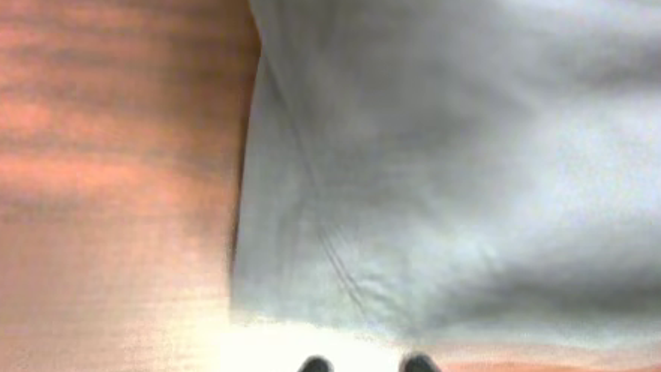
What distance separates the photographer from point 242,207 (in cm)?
17.5

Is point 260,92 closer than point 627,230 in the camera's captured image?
Yes

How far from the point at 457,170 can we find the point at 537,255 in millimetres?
50

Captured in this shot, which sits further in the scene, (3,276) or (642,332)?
(642,332)

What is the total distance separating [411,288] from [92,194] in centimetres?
11.8

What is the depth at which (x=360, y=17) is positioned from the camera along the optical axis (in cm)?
17.6

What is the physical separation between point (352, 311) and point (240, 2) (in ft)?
0.383

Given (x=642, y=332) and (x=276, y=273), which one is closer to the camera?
(x=276, y=273)

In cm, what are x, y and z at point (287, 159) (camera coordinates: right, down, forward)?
(-1.5, -0.9, 17.6)

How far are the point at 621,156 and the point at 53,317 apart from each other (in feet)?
0.732

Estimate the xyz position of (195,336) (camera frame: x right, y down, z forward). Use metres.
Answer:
(-0.048, 0.054, 0.175)

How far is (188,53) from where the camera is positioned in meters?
0.169

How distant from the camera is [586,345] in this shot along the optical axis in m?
0.198

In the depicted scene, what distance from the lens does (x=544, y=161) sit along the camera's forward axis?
18.9 cm

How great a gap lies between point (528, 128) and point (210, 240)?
128 millimetres

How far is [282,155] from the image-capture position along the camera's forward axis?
0.175 metres

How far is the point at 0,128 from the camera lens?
0.163 m

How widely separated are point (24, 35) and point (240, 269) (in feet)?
0.332

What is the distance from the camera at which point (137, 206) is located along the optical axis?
17.0 cm

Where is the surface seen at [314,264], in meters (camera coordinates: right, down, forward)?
(-0.006, 0.029, 0.179)

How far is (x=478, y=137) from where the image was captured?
18.5 centimetres
